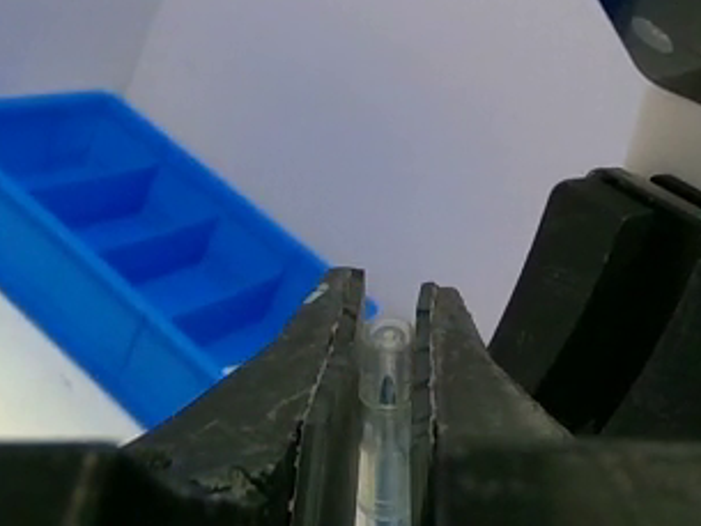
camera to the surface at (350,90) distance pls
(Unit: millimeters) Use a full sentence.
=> The distance between the lens and the surface at (350,90) is 871 millimeters.
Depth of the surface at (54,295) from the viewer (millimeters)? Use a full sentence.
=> The distance from the camera to the surface at (54,295) is 672 millimeters.
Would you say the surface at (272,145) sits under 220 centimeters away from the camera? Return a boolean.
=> True
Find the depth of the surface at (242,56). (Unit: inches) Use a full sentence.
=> In this image, the depth of the surface at (242,56) is roughly 36.4 inches.
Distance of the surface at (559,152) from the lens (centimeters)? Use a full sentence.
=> Along the camera's viewing axis, the surface at (559,152) is 78.2 centimeters out.
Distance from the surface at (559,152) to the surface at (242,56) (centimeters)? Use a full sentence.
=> The surface at (559,152) lies at a distance from the surface at (242,56) of about 34.6 centimeters.
